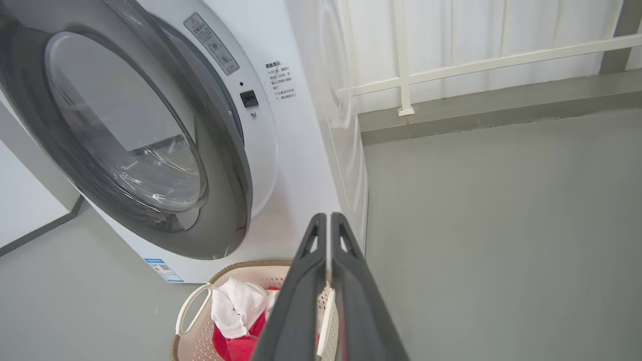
Q: How far into the scene is point [98, 194], counting from the camera?
A: About 502 mm
Q: How far into the scene is the white railing seen at [454, 67], counting from the camera?
A: About 1086 mm
Q: How far into the scene is point [534, 176], counting from the camera?
A: About 745 mm
Q: How far into the scene is point [512, 102], counting from the camera?
A: About 1040 mm
